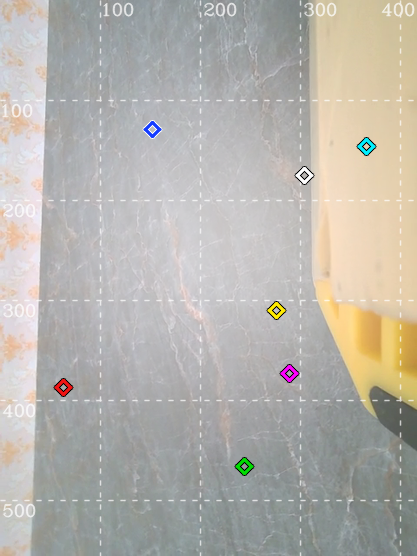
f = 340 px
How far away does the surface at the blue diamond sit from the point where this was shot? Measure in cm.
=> 28.1 centimetres
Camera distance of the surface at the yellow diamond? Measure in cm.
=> 20.3 centimetres
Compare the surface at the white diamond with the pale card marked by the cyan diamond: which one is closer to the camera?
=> The pale card marked by the cyan diamond
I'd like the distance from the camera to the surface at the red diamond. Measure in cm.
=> 38.7 centimetres
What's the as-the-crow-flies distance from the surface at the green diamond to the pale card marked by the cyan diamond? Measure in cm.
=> 21.1 centimetres
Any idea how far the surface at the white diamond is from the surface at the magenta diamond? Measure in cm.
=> 11.3 centimetres
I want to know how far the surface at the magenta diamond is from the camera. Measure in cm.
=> 19.7 centimetres
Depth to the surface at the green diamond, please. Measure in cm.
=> 21.9 centimetres
